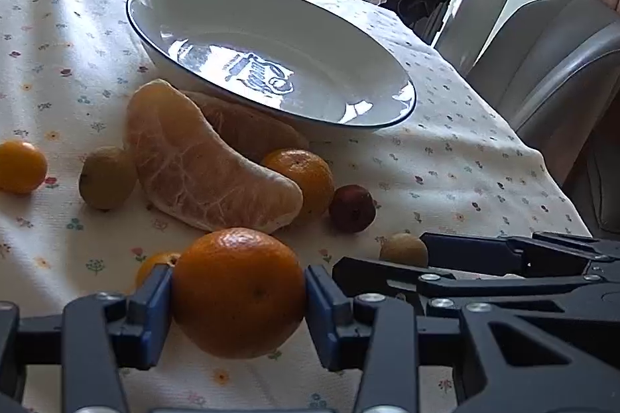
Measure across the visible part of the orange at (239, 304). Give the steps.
Physical size ≈ 3.7 cm
Endpoints: (239, 228), (239, 358)
Apparent size = 358 - 228 = 130 px
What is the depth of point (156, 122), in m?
0.22
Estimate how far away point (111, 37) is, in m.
0.34
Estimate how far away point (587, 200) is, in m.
1.13
